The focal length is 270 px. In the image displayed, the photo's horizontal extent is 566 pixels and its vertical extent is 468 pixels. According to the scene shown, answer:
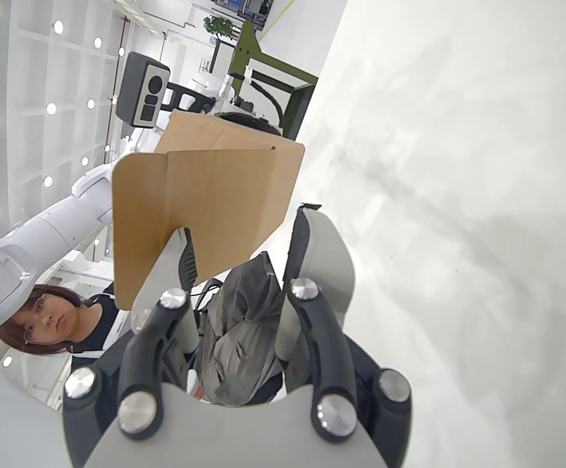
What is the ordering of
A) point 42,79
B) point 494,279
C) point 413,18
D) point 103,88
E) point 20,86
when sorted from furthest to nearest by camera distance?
1. point 103,88
2. point 42,79
3. point 20,86
4. point 413,18
5. point 494,279

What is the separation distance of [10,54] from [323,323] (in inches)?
206.56

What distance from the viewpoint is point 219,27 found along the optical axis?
182.35 inches

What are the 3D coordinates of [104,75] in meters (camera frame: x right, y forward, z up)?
(-3.807, 4.993, 3.409)

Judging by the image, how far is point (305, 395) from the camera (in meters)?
0.064

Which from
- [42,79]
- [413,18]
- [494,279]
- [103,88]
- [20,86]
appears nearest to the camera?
[494,279]

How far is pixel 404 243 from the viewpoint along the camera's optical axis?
0.273m

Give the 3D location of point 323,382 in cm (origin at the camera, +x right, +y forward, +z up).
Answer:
(0.9, 6.5, -3.6)

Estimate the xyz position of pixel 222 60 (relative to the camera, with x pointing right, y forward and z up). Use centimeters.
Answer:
(-33.3, 137.6, 94.4)

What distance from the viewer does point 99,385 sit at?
0.059 metres

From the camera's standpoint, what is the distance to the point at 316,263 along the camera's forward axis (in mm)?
100

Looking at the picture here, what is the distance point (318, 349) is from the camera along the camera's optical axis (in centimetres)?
7.2

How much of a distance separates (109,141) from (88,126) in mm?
679

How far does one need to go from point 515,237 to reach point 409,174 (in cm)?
12.1

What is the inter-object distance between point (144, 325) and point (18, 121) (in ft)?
17.475

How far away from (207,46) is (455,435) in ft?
21.779

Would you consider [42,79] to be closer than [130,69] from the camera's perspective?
No

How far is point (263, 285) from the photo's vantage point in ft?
2.060

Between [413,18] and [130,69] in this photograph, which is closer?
[130,69]

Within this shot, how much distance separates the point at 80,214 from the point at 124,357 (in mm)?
509

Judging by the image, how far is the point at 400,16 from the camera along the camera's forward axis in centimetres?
34.2

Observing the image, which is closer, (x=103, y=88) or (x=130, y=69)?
(x=130, y=69)

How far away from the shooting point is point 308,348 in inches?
3.00
